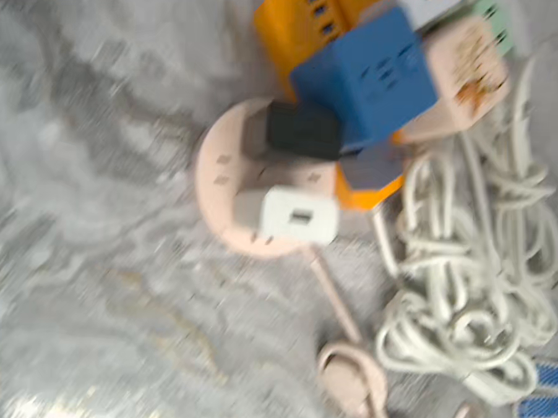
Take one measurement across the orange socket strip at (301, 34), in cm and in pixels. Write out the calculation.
True span ≈ 5.9 cm
Edge pixels: (266, 50), (342, 16)
Span in the image = √((342 - 266)² + (50 - 16)²) = 83 px
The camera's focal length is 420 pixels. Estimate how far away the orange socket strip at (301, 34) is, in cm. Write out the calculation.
Depth = focal length × true span / span in the image = 420 × 5.9 / 83 = 29.9 cm
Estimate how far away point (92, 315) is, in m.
0.274
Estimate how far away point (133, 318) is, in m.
0.284
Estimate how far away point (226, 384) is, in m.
0.311
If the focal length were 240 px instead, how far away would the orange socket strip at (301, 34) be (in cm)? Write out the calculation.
Depth = focal length × true span / span in the image = 240 × 5.9 / 83 = 17.1 cm
